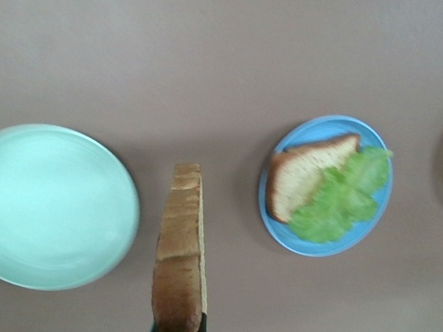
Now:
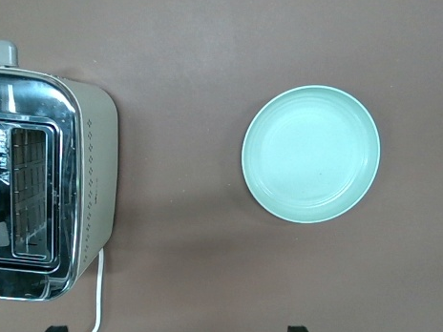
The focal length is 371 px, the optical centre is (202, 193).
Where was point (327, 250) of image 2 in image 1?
[88, 314]
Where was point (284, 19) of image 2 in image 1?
[14, 37]
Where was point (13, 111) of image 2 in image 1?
out of view
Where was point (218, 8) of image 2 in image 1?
out of view
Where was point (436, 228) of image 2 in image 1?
[210, 287]
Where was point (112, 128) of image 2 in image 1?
out of view
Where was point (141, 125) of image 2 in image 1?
out of view
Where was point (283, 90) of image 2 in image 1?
[17, 127]
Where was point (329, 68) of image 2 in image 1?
[79, 105]
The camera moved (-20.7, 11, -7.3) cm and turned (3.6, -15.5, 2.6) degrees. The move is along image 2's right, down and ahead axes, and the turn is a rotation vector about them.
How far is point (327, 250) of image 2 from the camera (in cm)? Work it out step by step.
Match in image 1: (88, 314)
Lens distortion: small
Corrected for the turn = (88, 314) rotated by (-3.6, 15.5, -2.6) degrees = (196, 337)
Disparity in x = 196 - 327 = -131 px
Pixels from centre = 196 - 202 = -6 px
Depth = (focal length * move right - pixels from centre * move ahead) / disparity = (371 * (-20.7) - (-6) * (-7.3)) / (-131) = (-7679.7 - 43.8) / (-131) = -7723.5 / (-131) = 59.0 cm
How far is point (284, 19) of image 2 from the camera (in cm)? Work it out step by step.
Match in image 1: (14, 37)
Lens distortion: small
Corrected for the turn = (14, 37) rotated by (-3.6, 15.5, -2.6) degrees = (125, 82)
Disparity in x = 125 - 284 = -159 px
Pixels from centre = 125 - 202 = -77 px
Depth = (focal length * move right - pixels from centre * move ahead) / disparity = (371 * (-20.7) - (-77) * (-7.3)) / (-159) = (-7679.7 - 562.1) / (-159) = -8241.8 / (-159) = 51.8 cm
